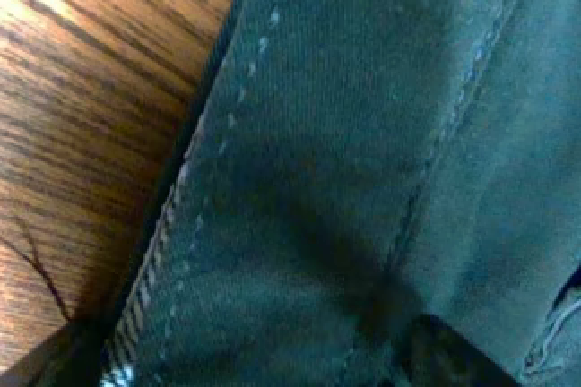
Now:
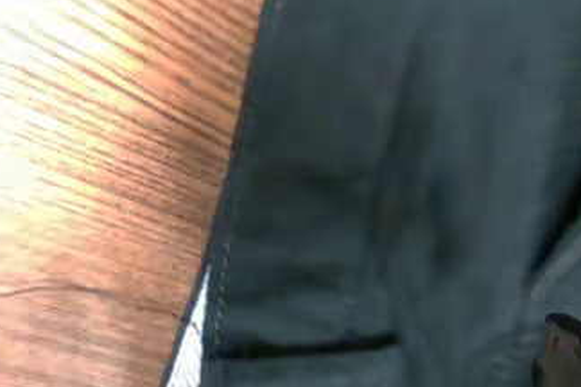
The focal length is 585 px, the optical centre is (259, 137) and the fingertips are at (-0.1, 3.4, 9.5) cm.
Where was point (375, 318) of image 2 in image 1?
[374, 369]
